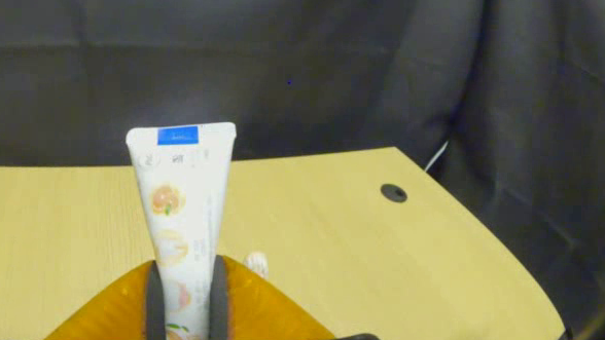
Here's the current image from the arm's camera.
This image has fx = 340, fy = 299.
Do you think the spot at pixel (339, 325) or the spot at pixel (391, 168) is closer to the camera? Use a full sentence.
Comparing the spot at pixel (339, 325) and the spot at pixel (391, 168), the smaller distance from the camera belongs to the spot at pixel (339, 325).

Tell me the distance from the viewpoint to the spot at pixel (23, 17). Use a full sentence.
From the lens, the spot at pixel (23, 17) is about 14.7 in away.

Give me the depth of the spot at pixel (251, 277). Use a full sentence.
The distance between the lens and the spot at pixel (251, 277) is 5.0 in.

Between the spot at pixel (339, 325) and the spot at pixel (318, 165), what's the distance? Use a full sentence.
As the crow flies, the spot at pixel (339, 325) to the spot at pixel (318, 165) is 16.1 in.

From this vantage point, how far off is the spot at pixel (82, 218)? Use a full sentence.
Relative to the camera, the spot at pixel (82, 218) sits at a depth of 16.0 in.

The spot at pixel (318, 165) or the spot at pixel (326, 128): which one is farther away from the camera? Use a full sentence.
Checking the spot at pixel (318, 165) against the spot at pixel (326, 128), the farther from the camera turns out to be the spot at pixel (326, 128).

